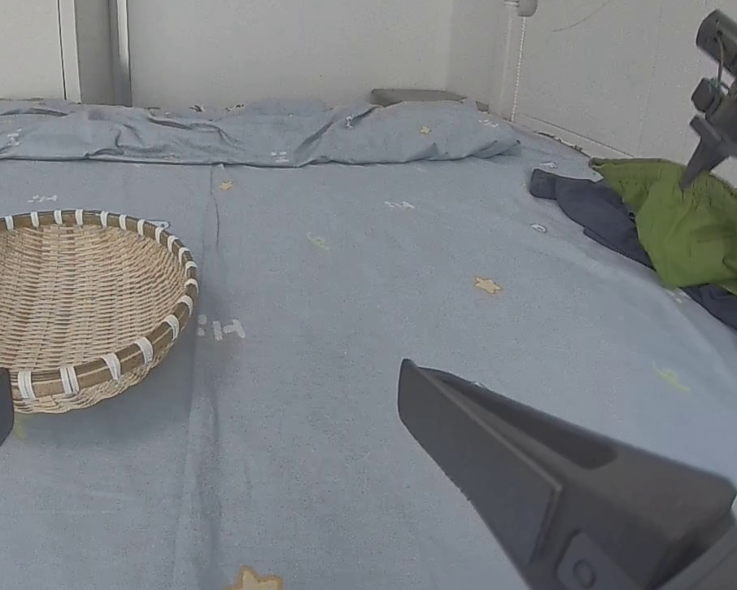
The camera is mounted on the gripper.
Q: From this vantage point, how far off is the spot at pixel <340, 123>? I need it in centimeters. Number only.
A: 94.8
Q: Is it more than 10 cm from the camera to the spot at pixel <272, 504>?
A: yes
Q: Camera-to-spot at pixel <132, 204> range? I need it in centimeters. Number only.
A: 58.6
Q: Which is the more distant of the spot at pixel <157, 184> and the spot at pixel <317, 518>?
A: spot at pixel <157, 184>
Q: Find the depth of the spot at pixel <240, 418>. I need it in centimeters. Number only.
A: 33.1
